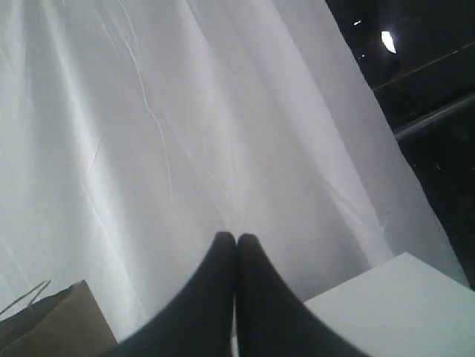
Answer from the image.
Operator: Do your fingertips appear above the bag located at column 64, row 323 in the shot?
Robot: yes
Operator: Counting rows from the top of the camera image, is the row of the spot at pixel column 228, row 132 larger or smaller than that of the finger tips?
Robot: smaller
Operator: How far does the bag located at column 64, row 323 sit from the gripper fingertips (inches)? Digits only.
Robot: 11.8
